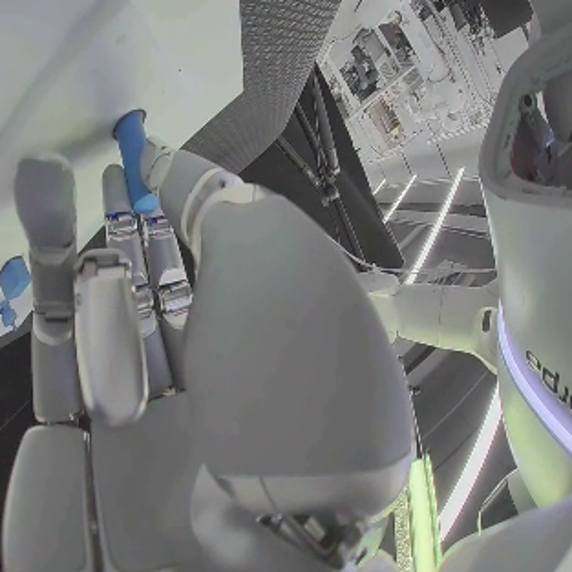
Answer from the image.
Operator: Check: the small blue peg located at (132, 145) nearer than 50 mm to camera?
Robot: No.
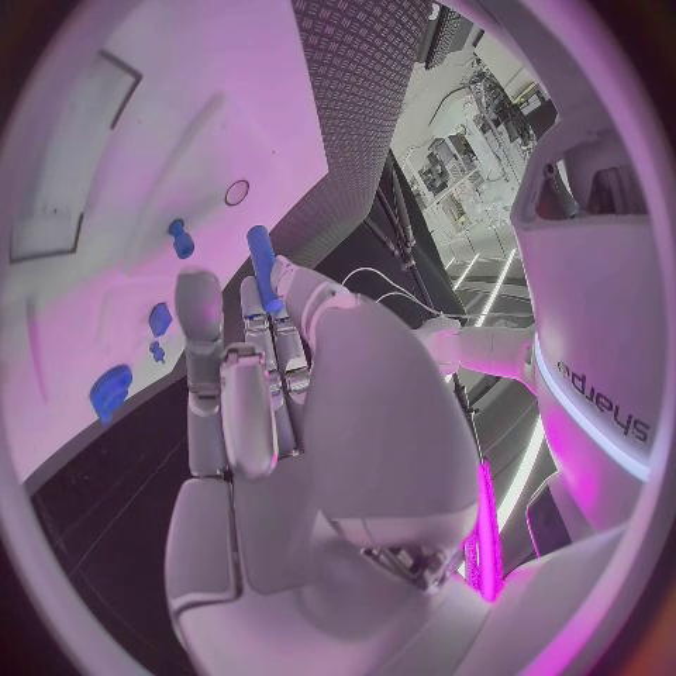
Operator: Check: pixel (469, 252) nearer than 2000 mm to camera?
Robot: No.
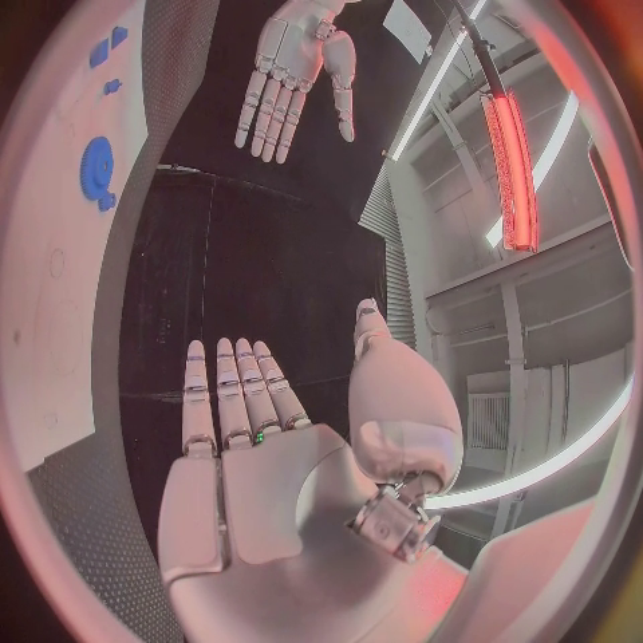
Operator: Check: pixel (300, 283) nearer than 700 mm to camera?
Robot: No.
